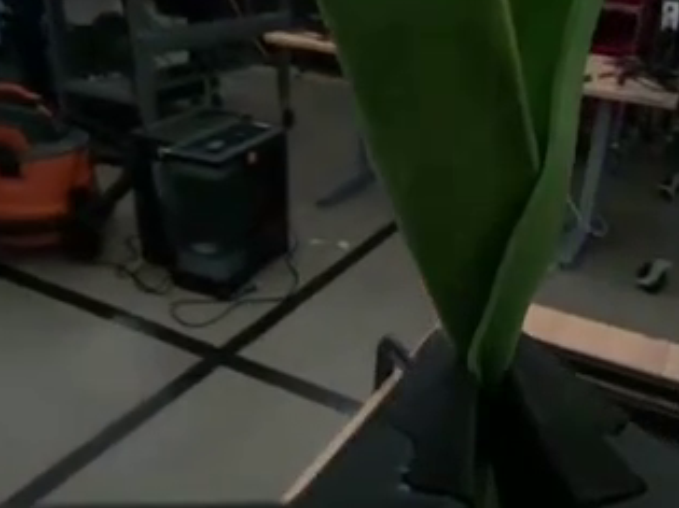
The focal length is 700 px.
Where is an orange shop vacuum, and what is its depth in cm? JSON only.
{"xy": [5, 184], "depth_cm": 269.7}
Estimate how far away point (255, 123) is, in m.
2.83
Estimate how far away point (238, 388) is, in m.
2.20
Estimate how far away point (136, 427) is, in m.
2.00
